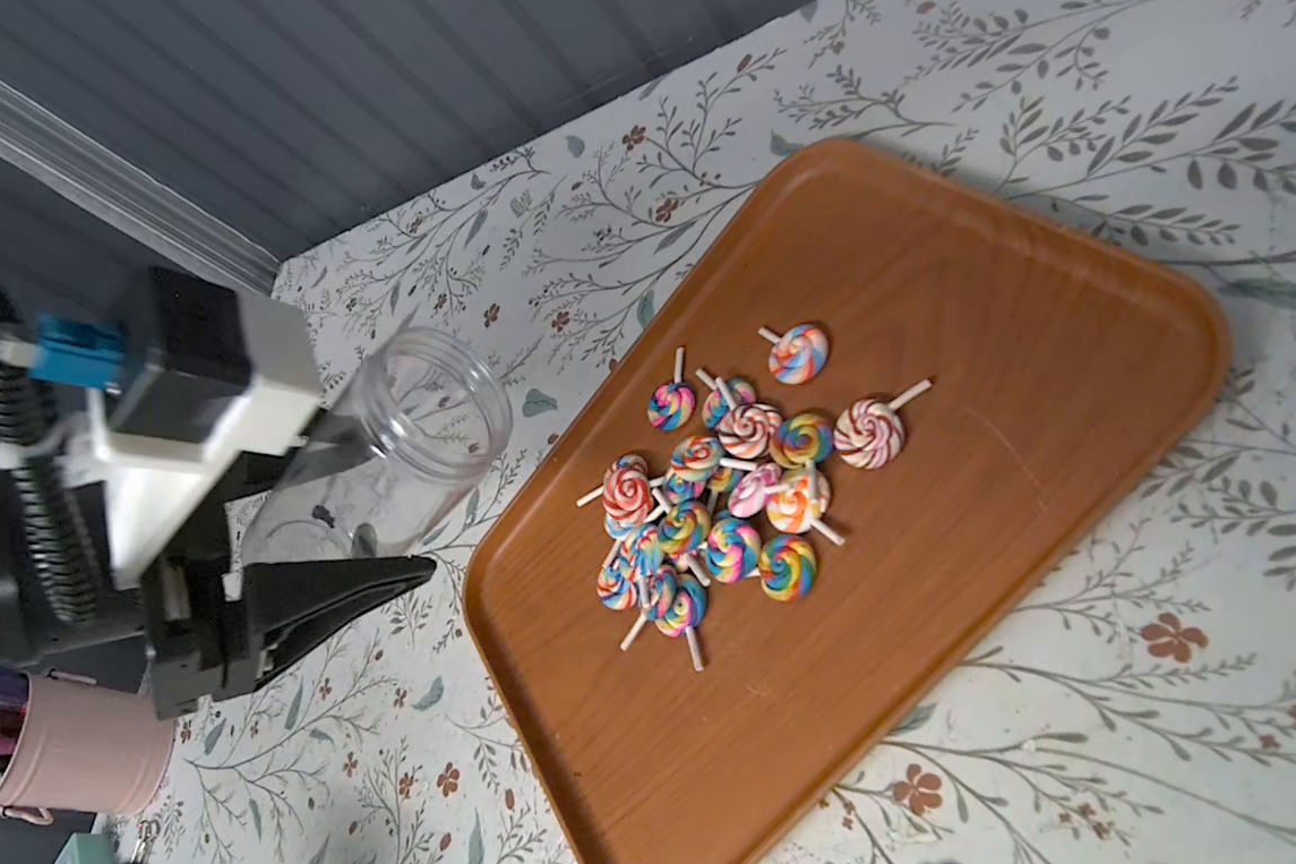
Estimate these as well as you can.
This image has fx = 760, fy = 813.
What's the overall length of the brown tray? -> 12.2 in
